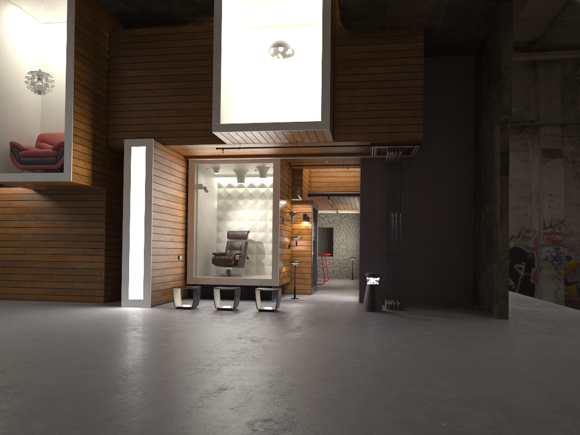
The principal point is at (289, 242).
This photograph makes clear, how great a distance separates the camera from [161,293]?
9.59 meters

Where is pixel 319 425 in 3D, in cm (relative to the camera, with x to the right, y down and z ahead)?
(18, 111, 306)

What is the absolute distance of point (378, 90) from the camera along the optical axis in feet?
29.7

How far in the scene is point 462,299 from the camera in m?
10.1

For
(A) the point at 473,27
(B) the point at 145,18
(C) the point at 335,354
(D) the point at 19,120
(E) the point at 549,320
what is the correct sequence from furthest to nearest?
(B) the point at 145,18 → (D) the point at 19,120 → (A) the point at 473,27 → (E) the point at 549,320 → (C) the point at 335,354

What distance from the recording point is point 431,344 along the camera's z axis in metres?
5.80

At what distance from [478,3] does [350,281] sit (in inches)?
436

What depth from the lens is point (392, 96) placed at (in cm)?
901

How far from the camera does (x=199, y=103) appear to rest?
9.56 metres

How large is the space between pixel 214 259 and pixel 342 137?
4.21 m

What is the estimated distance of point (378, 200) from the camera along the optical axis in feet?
34.1

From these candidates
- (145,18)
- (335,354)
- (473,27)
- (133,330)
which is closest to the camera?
(335,354)

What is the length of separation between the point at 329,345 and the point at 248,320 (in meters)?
2.20

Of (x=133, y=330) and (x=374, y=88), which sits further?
(x=374, y=88)

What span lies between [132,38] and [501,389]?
9.11 metres

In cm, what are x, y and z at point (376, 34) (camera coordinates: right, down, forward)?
(157, -377, 907)

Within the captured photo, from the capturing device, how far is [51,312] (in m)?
8.28

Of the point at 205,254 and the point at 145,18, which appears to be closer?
the point at 145,18

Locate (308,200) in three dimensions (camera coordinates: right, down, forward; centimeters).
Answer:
(46, -102, 1221)

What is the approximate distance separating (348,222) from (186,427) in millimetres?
17222

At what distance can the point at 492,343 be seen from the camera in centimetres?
592

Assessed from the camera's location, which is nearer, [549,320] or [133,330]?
[133,330]

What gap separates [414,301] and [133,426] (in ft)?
26.4
